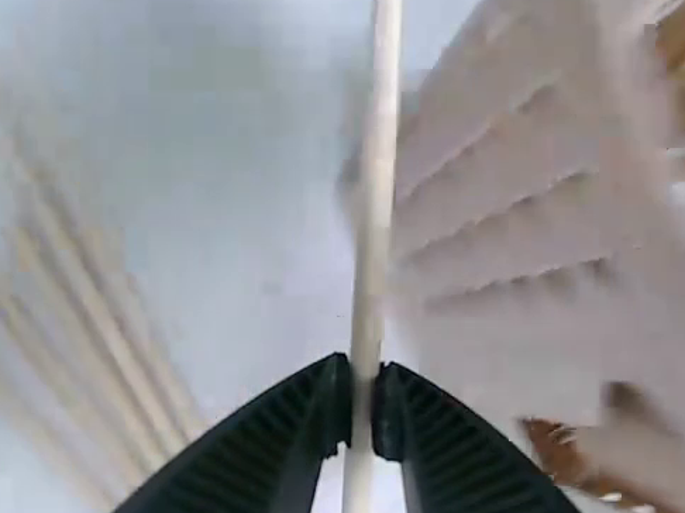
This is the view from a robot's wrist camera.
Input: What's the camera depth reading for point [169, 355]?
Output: 22.0 centimetres.
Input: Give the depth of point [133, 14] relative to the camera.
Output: 22.6 centimetres.
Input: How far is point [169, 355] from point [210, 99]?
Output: 9.0 centimetres.
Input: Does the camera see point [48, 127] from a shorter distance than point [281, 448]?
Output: No.
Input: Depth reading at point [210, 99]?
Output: 22.9 centimetres.
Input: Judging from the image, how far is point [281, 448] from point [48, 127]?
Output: 16.1 centimetres.
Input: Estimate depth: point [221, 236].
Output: 22.7 centimetres.
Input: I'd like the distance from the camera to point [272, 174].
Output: 23.2 centimetres.
